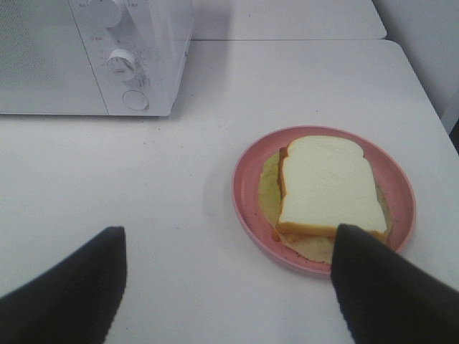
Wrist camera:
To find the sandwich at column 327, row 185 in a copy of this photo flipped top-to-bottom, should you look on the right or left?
Right.
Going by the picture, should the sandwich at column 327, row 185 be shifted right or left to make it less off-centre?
Left.
